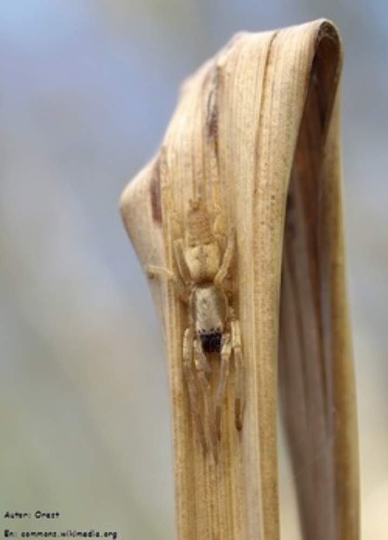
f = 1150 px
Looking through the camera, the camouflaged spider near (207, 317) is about 3in away.
